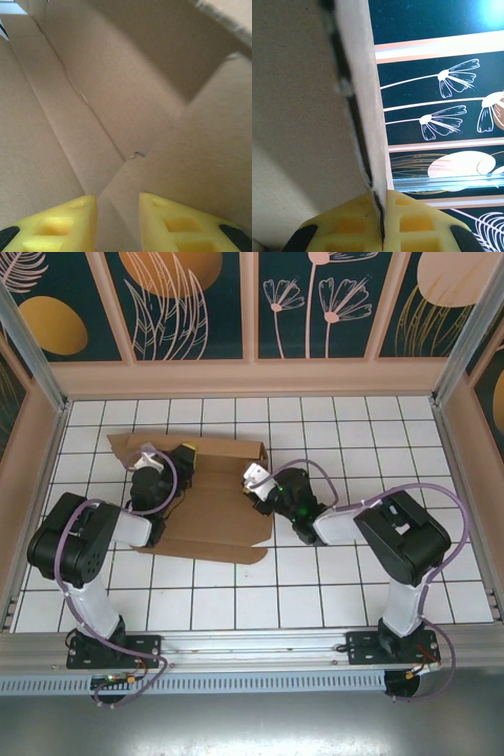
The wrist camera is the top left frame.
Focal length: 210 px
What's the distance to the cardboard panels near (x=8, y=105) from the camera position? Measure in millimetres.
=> 196 millimetres
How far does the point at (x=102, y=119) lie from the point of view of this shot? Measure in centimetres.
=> 21.8 centimetres
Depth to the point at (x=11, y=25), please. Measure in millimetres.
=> 272 millimetres
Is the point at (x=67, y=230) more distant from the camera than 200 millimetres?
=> No
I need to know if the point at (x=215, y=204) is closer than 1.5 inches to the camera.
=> No
